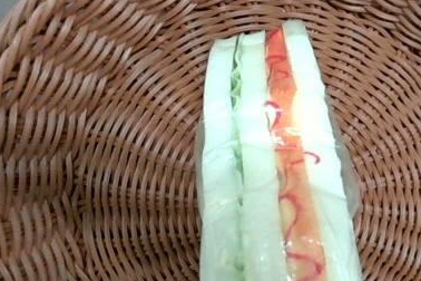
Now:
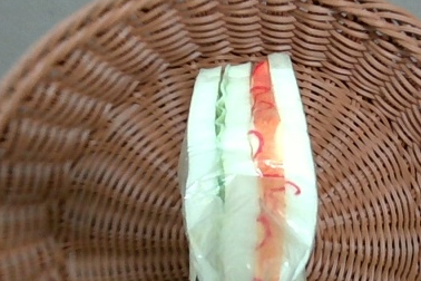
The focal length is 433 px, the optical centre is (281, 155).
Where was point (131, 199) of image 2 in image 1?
[153, 153]
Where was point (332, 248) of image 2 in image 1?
[372, 212]
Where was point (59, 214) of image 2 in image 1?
[73, 170]
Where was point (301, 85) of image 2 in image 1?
[340, 34]
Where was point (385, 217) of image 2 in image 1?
out of view
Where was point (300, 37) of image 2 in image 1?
out of view
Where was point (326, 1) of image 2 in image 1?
out of view
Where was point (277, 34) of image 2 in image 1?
out of view
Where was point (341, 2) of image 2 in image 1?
out of view
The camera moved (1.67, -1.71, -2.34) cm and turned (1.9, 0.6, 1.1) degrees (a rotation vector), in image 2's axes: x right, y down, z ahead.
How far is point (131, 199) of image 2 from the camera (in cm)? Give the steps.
In image 1: (153, 153)
Lens distortion: small
Corrected for the turn = (153, 153) rotated by (-1.9, -0.6, -1.1) degrees = (148, 170)
Parallax in y = 170 - 199 = -29 px
Pixels from centre = 170 - 155 = 15 px
Depth = (focal length * move down - pixels from centre * move ahead) / parallax = (433 * (-1.71) - 15 * (-2.34)) / (-29) = (-740.43 - (-35.1)) / (-29) = -705.33 / (-29) = 24.3 cm
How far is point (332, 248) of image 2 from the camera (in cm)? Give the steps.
In image 1: (372, 212)
Lens distortion: small
Corrected for the turn = (372, 212) rotated by (-1.9, -0.6, -1.1) degrees = (369, 225)
Parallax in x = 369 - 332 = 37 px
Pixels from centre = 369 - 281 = 88 px
Depth = (focal length * move right - pixels from centre * move ahead) / parallax = (433 * 1.67 - 88 * (-2.34)) / 37 = (723.11 - (-205.92)) / 37 = 929.03 / 37 = 25.1 cm
